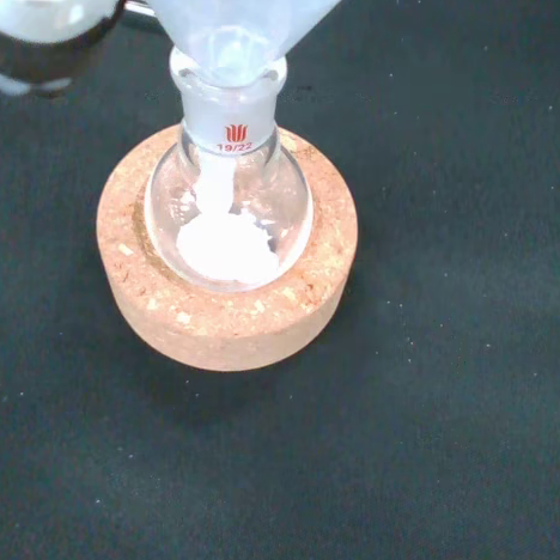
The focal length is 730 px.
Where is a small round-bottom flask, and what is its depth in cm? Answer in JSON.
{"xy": [227, 200], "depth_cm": 19.9}
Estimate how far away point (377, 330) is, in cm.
24.5
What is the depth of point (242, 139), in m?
0.177
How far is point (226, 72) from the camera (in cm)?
15.4
